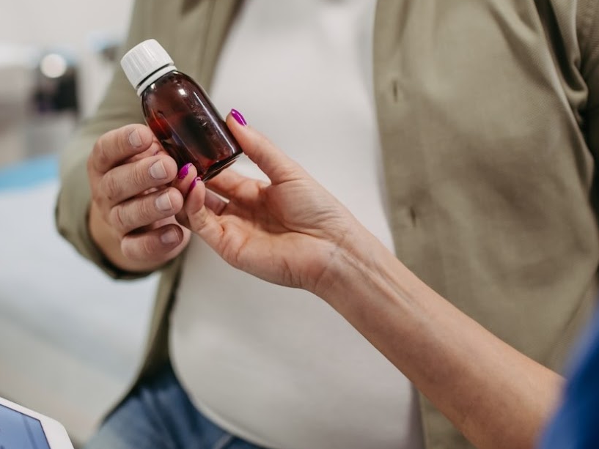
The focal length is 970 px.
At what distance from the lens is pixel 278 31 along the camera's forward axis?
3.44 feet

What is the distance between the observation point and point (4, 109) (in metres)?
2.83

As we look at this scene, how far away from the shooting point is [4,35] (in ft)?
12.2

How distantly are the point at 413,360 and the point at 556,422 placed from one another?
40cm

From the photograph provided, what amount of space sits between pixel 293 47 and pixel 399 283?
1.06 feet

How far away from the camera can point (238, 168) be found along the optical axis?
3.55 ft

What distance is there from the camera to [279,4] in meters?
1.06

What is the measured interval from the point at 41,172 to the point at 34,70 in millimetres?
410

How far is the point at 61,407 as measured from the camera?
1727 millimetres

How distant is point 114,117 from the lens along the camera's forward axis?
1.13 metres

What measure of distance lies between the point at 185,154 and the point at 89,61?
212 cm

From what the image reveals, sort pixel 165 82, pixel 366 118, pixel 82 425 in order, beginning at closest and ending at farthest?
pixel 165 82, pixel 366 118, pixel 82 425

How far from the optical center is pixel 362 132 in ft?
3.21

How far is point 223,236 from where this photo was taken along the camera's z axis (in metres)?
0.88

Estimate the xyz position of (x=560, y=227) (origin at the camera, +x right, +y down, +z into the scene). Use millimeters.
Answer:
(248, 2, 968)

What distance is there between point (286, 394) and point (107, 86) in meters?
0.44

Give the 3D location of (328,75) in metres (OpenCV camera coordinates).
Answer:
(0.03, -0.15, 1.00)

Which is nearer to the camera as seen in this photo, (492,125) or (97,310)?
(492,125)

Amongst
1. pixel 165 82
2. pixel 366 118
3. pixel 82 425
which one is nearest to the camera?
pixel 165 82

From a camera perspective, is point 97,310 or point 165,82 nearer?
point 165,82

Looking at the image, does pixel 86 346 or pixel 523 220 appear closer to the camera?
pixel 523 220

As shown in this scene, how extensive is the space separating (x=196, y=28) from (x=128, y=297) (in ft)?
2.88

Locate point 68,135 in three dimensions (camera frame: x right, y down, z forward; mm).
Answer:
(-739, -284, 3060)
